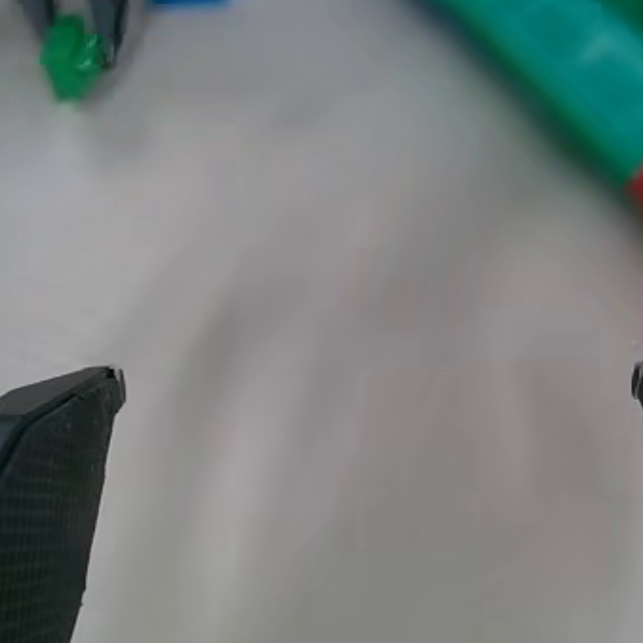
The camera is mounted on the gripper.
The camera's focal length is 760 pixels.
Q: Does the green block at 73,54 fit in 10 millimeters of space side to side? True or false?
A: false
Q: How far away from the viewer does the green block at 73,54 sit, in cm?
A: 24.3
